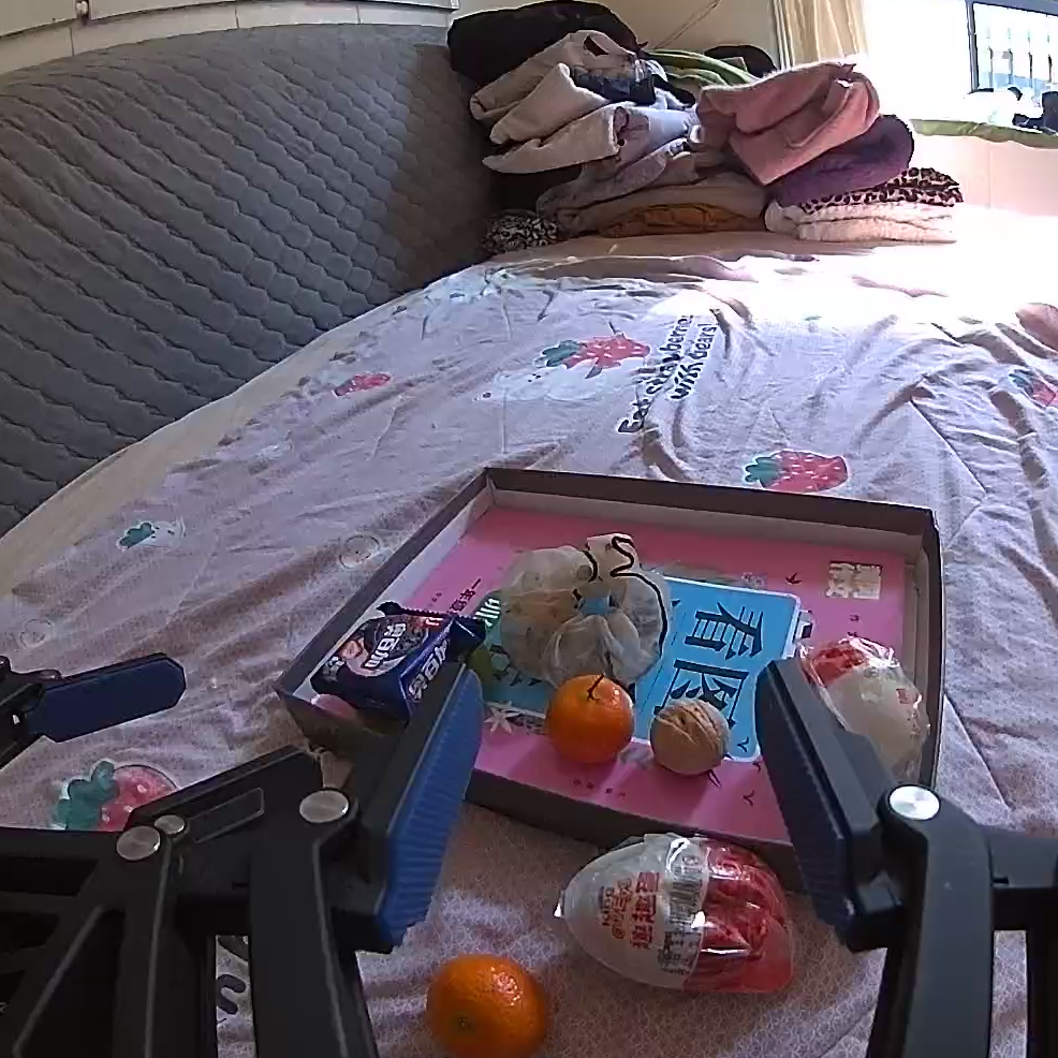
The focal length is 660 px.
Comparing the white-red egg-shaped snack located at (x=877, y=702) with the blue cookie packet located at (x=392, y=656), the object at greater depth is the blue cookie packet.
The z-distance from the camera to the tied plastic bag located at (x=586, y=608) is 0.318 meters.
Between the loose orange located at (x=487, y=1007) and the walnut located at (x=690, y=734), the lens is nearest to the loose orange.
The walnut located at (x=690, y=734) measures 0.032 meters across.
